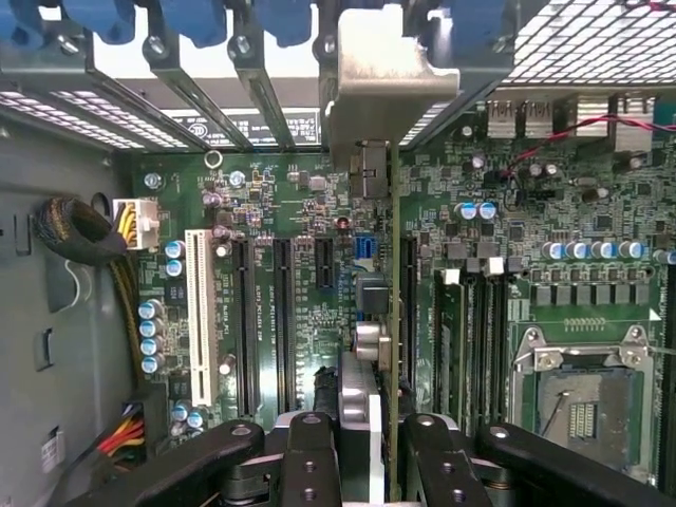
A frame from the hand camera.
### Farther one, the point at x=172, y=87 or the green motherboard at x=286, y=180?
green motherboard at x=286, y=180

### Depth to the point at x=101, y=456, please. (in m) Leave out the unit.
0.167

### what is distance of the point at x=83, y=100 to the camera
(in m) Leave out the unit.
0.121

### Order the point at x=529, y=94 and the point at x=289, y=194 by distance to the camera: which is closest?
point at x=529, y=94

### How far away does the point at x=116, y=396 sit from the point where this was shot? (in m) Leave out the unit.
0.199

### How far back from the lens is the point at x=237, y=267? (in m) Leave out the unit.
0.205

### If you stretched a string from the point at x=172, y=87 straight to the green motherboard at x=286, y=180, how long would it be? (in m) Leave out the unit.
0.098

